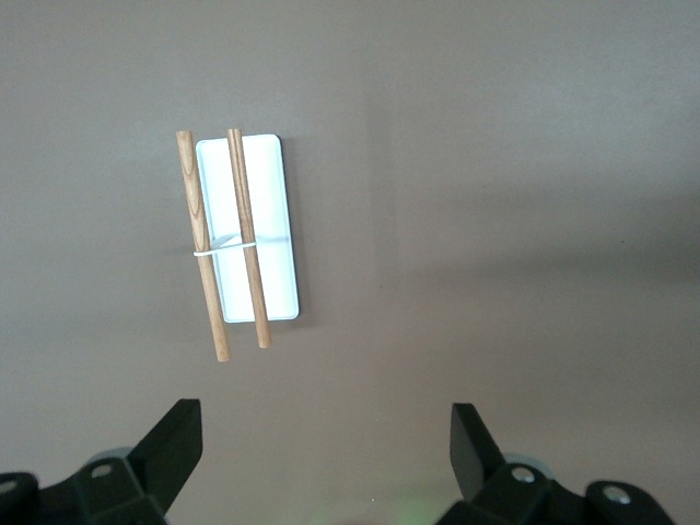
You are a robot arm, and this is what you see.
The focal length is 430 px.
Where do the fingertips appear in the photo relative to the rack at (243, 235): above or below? below
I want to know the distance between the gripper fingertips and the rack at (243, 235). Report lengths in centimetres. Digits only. 31.9
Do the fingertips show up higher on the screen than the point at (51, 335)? no
